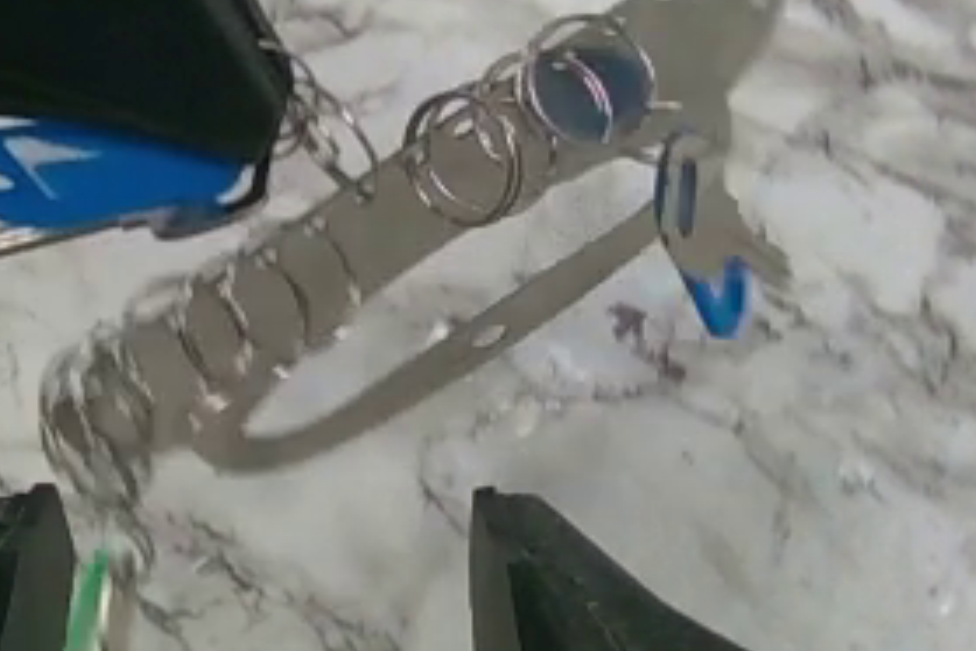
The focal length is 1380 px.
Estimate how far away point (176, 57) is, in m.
0.198
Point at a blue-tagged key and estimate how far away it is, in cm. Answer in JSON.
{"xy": [19, 173], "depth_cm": 19.8}
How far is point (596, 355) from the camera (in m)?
0.322
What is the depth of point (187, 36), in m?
0.196
